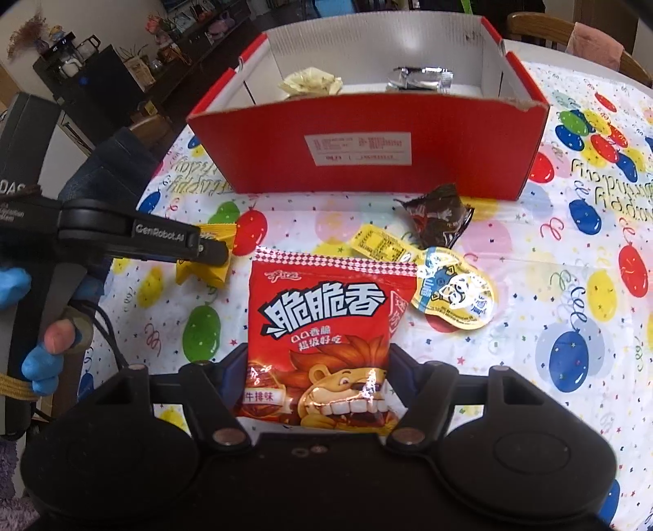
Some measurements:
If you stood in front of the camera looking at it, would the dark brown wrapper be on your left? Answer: yes
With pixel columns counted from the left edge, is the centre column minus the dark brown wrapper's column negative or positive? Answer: negative
